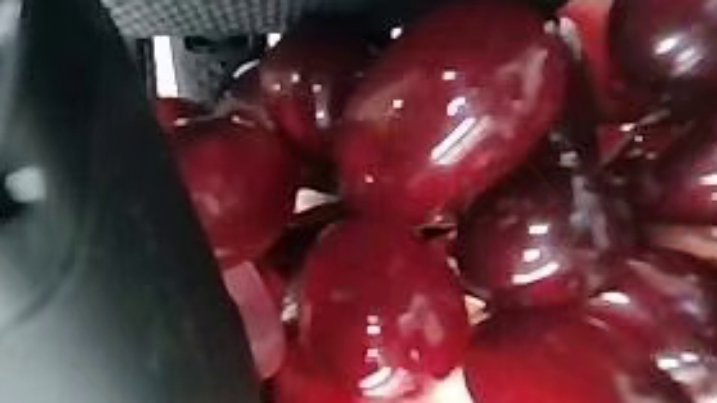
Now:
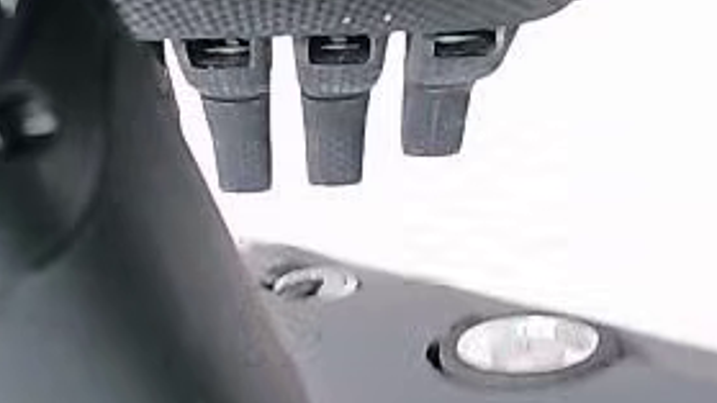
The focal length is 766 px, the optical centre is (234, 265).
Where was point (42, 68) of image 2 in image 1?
on the gripper
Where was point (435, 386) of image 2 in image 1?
out of view
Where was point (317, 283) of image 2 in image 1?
out of view
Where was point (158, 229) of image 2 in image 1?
on the gripper
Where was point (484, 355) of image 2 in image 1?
out of view
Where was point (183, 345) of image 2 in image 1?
on the gripper
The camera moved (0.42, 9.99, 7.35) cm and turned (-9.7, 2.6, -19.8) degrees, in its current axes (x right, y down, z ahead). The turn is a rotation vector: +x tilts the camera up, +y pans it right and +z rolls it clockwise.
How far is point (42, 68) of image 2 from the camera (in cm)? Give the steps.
Match in image 1: it moves with the camera, so can't triangulate
Depth ≈ 5.3 cm
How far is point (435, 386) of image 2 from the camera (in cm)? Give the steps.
Match in image 1: out of view, so can't triangulate
Depth ≈ 84.0 cm
